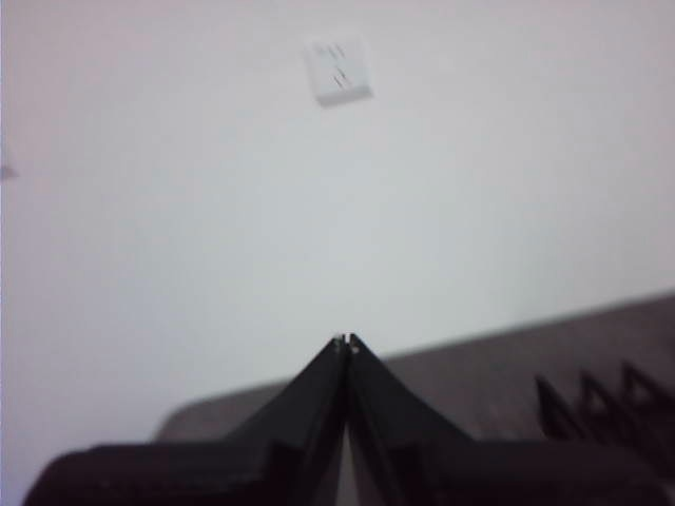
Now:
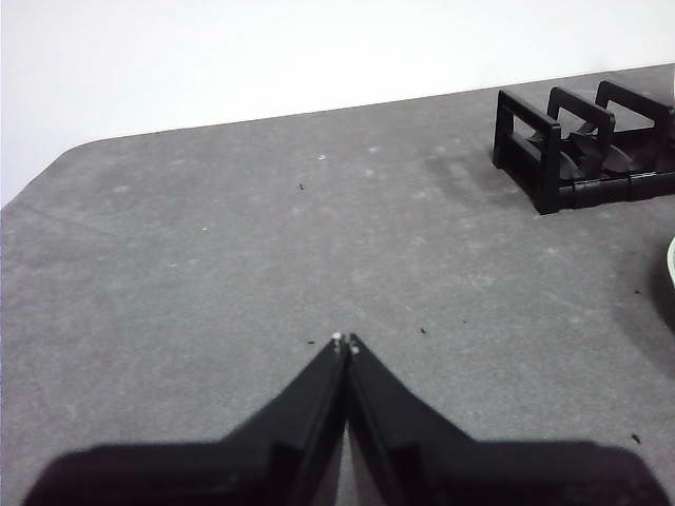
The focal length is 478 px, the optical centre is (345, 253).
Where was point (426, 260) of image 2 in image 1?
out of view
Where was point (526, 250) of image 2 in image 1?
out of view
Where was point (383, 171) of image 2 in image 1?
hidden
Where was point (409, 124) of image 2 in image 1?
[460, 381]
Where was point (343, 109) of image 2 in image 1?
[398, 358]
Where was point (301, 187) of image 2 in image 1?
hidden
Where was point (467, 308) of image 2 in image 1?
out of view
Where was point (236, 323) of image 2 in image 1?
out of view
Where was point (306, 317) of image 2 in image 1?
out of view
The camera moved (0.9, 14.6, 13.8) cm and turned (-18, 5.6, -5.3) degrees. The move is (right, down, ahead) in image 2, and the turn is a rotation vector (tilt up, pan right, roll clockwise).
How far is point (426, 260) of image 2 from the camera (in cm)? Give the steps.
Same point in image 1: out of view, so can't triangulate
Estimated depth ≈ 38.2 cm
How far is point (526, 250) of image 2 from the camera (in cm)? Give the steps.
Same point in image 1: out of view, so can't triangulate
Estimated depth ≈ 37.9 cm
